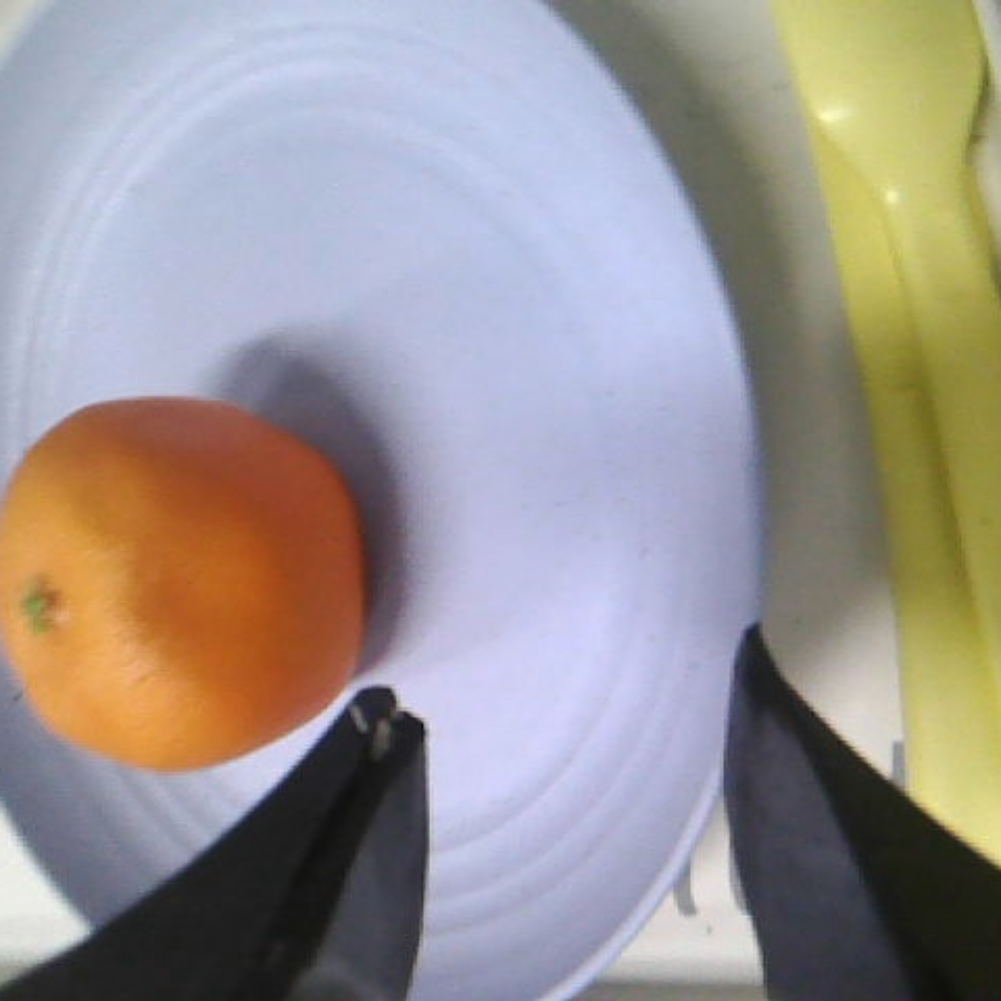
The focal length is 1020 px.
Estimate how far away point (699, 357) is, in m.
0.170
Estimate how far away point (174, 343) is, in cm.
25.6
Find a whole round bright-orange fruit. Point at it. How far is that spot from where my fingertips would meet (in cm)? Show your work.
Where the fingertips would meet: at (574, 758), depth ≈ 11.7 cm
Whole round bright-orange fruit: at (176, 568), depth ≈ 17.2 cm
Forward = object depth - fingertip depth = 17.2 - 11.7 = 5.5 cm
Right of the fingertips ≈ -6.5 cm
Down from the fingertips ≈ -1.7 cm
Straight-line distance = sqrt(forward^2 + right^2 + down^2) = sqrt(5.5^2 + (-6.5)^2 + (-1.7)^2) = 8.7 cm
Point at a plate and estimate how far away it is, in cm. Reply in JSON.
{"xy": [395, 228], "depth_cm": 21.7}
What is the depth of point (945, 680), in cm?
16.1
